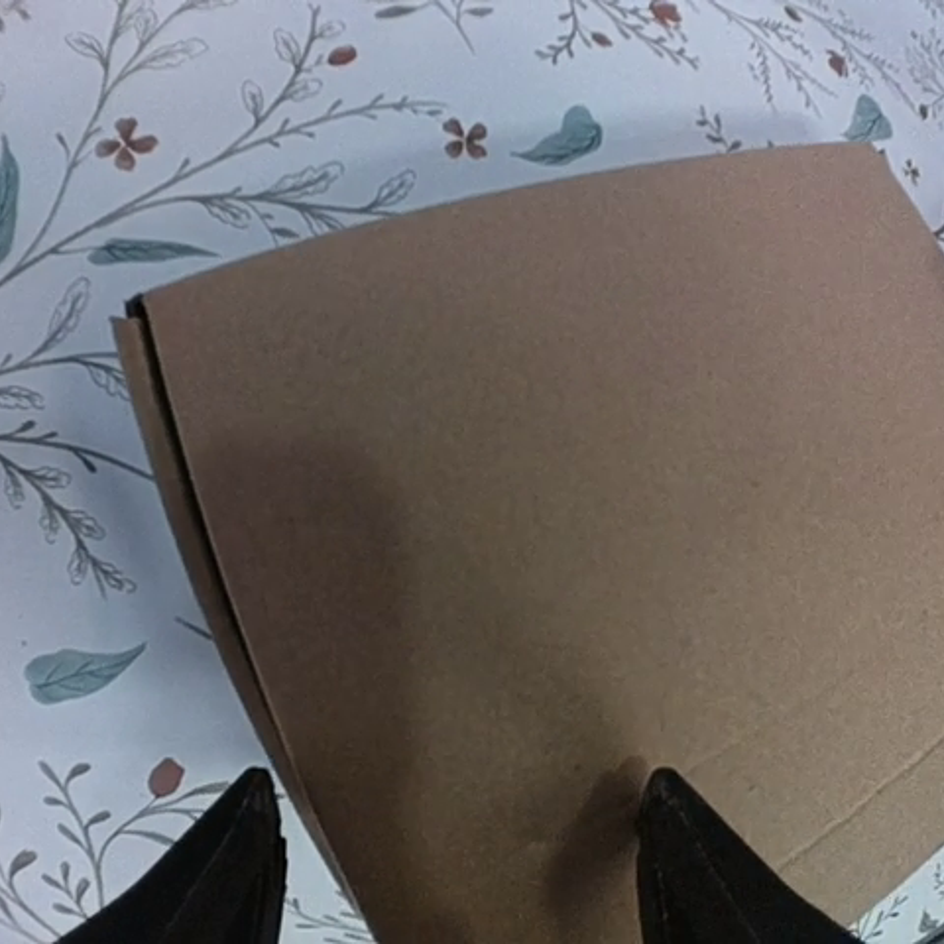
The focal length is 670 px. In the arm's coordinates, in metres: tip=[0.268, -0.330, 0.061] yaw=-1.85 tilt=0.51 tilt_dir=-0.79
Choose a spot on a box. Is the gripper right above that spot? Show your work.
Box: at (571, 486)
Spot straight below the gripper: (460, 808)
Error right in the picture ≈ 0.019 m
Error up in the picture ≈ 0.048 m
Picture right, in the arm's axes = (cos(yaw), sin(yaw)) = (cos(-1.85), sin(-1.85)) = (-0.276, -0.961)
Picture up, in the arm's axes = (-sin(yaw), cos(yaw)) = (0.961, -0.276)
Move = error right × picture right + error up × picture up = 0.019 × (-0.276, -0.961) + 0.048 × (0.961, -0.276) = (0.041, -0.032) m
Target = tip + move = (0.268, -0.330) + (0.041, -0.032) = (0.309, -0.362) m
Distance to move = √(0.041² + (-0.032)²) = 0.052 m
Lined up (within 0.02 m)? 0.052 ≥ 0.02, so no
